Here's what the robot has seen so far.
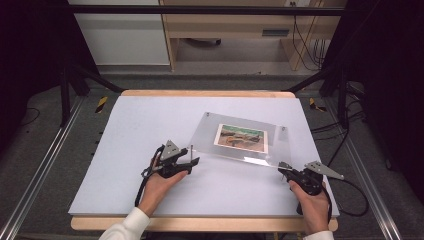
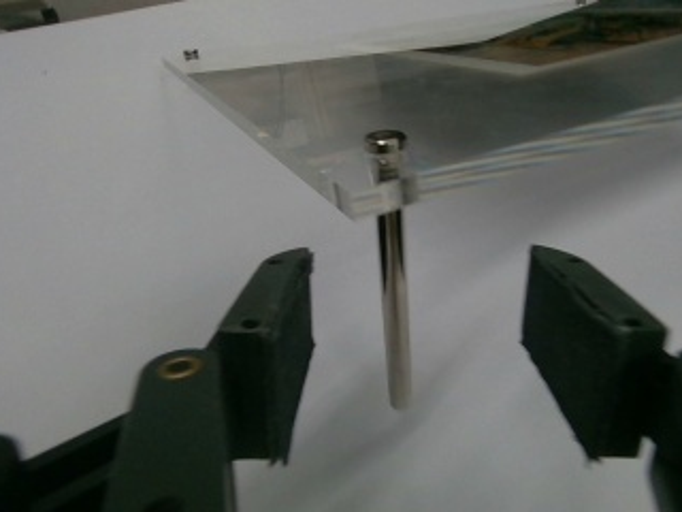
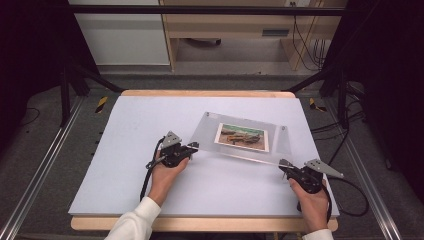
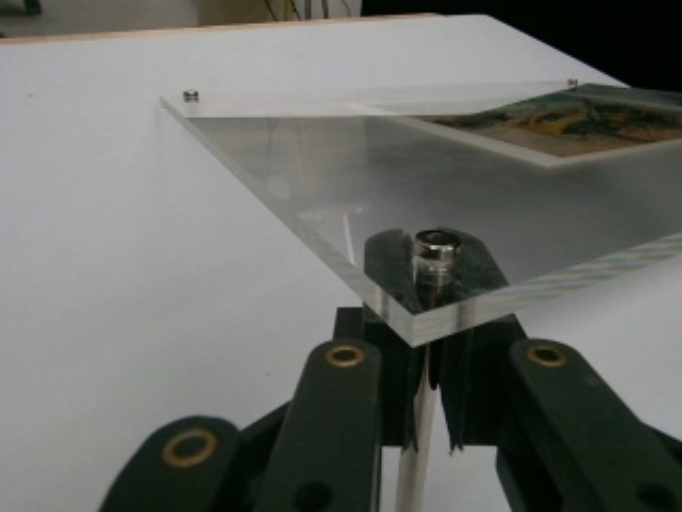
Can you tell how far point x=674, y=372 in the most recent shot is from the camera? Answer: It's 175 mm away.
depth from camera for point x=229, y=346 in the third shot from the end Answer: About 71 mm from the camera.
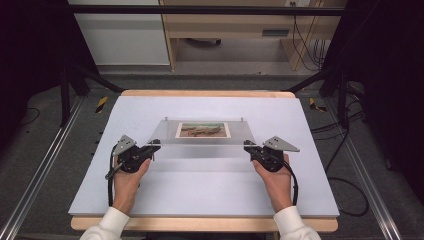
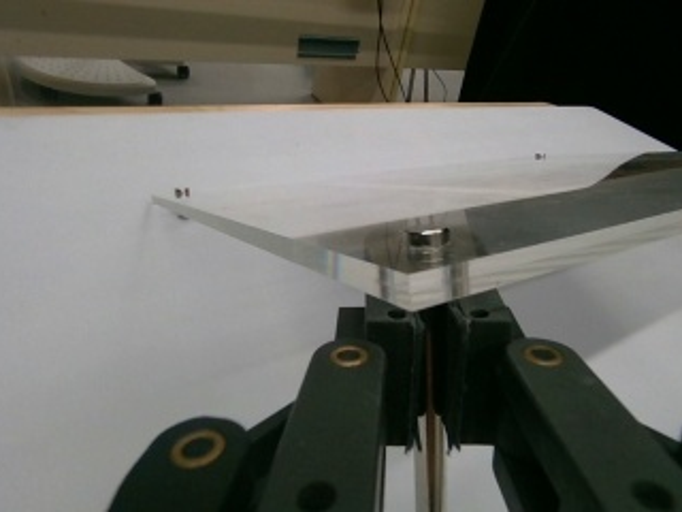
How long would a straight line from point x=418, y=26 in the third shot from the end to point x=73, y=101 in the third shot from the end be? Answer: My estimate is 322 mm.
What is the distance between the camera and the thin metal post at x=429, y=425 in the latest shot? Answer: Roughly 85 mm from the viewpoint.
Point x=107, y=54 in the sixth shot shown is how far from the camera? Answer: The camera is 1188 mm from point x=107, y=54 in the sixth shot shown.
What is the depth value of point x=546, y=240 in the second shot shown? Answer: Close to 181 mm.
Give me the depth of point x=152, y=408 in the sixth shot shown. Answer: Its depth is about 173 mm.
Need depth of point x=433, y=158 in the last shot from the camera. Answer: Maybe 386 mm.
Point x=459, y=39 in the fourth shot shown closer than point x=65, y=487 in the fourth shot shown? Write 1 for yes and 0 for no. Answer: 0
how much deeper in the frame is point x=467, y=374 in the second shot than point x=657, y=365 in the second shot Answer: 76 mm behind.
